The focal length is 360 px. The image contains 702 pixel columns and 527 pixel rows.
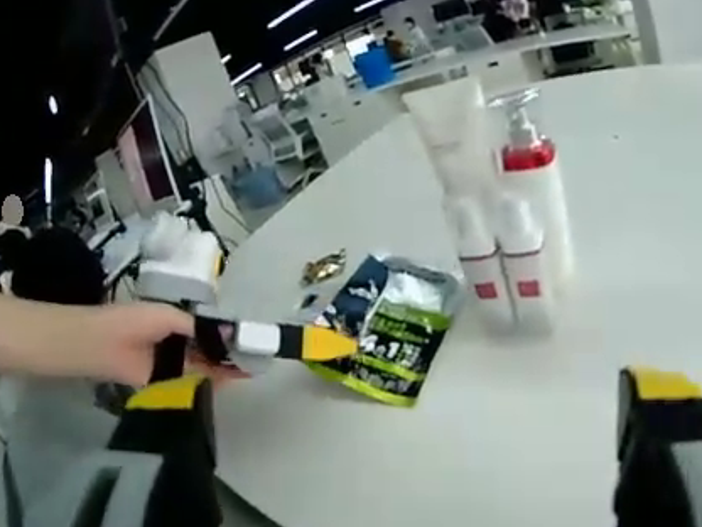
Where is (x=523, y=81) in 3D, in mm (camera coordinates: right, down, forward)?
(1100, -1178, 1877)

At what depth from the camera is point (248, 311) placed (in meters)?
0.476

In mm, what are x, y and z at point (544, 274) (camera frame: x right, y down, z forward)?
(124, 10, 204)

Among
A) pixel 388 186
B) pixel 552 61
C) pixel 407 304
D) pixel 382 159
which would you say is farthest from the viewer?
pixel 552 61

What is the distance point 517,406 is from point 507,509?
0.074 meters

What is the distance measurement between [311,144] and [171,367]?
3482mm

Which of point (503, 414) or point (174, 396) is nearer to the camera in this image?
point (174, 396)

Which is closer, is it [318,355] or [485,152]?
[485,152]

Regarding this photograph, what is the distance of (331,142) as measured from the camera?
3.046m

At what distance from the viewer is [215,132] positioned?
419.1 cm

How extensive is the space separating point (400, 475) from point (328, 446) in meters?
0.066

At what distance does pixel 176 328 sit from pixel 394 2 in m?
5.932

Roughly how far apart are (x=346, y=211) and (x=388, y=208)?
9.7cm

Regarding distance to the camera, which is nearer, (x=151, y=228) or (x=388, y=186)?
(x=151, y=228)

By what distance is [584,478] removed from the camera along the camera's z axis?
13.8cm

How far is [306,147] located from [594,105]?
320.5 centimetres

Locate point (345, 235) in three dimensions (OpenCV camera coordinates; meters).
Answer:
(-0.009, -0.042, 0.538)

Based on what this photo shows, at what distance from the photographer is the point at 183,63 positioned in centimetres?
381.6

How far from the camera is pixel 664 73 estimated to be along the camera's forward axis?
0.532m

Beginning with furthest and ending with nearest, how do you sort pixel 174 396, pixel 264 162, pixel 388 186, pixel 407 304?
pixel 264 162 > pixel 388 186 > pixel 407 304 > pixel 174 396

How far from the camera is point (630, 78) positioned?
1.951ft

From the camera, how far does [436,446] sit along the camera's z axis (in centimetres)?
20.8

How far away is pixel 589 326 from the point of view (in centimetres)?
21.5
